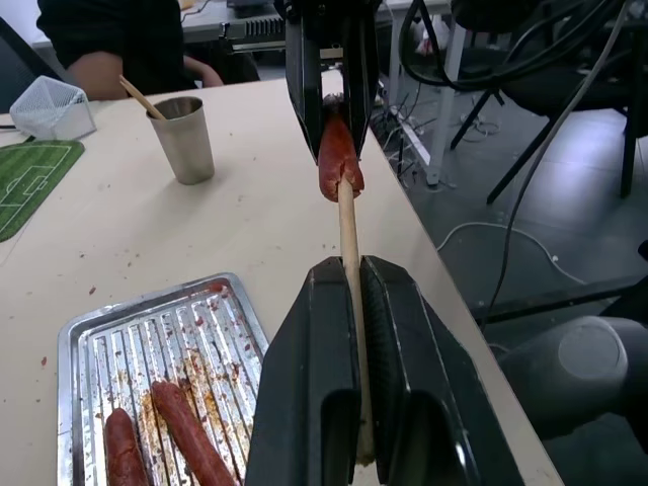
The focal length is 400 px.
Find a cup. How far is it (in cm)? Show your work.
Pixel: (184, 138)
Edge pixels: (172, 98), (191, 184)
Size in the image = √((191 − 172)² + (184 − 98)²) = 88 px
Physical size ≈ 10.2 cm
Depth = focal length × physical size / size in the image = 400 × 10.2 / 88 = 46.4 cm
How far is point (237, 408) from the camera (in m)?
0.260
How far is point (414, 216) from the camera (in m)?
0.415
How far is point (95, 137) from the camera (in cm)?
61.0
